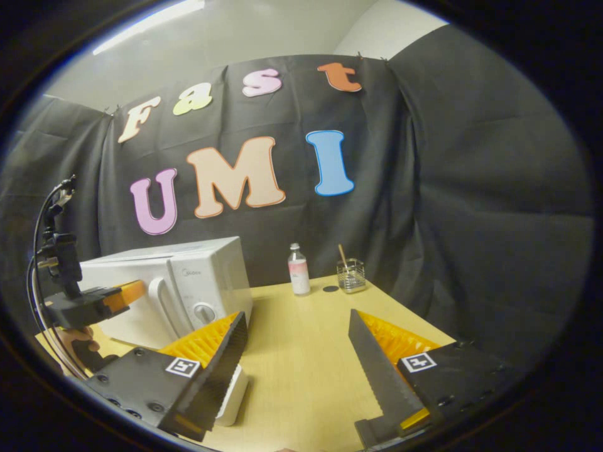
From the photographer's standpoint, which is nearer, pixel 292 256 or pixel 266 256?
pixel 292 256

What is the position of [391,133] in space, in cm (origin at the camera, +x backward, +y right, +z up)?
(-72.2, 38.4, 45.0)

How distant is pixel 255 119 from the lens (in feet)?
2.377

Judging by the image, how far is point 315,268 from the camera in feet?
2.556

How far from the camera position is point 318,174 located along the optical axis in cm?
74.5

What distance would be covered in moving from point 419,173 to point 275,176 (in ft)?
2.000

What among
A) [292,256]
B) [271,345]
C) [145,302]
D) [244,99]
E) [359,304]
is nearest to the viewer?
[145,302]

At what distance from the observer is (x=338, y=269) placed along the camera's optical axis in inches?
25.65

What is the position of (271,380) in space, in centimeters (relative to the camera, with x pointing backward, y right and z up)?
(-24.3, -4.9, -29.4)

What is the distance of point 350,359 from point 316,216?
1.870ft

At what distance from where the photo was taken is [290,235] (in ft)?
2.484

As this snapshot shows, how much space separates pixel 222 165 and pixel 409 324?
0.831 meters

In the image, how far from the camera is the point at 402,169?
0.754 metres

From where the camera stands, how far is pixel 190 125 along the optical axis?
2.338 ft

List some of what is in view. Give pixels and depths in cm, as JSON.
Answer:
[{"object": "microwave", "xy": [193, 276], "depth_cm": 28.7}, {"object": "stick", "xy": [342, 253], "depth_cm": 68.1}, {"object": "small bottle", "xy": [299, 270], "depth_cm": 62.7}]

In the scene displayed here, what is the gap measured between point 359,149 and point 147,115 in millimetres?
1125

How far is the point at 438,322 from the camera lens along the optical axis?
2.294 feet

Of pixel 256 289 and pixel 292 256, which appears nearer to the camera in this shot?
pixel 292 256
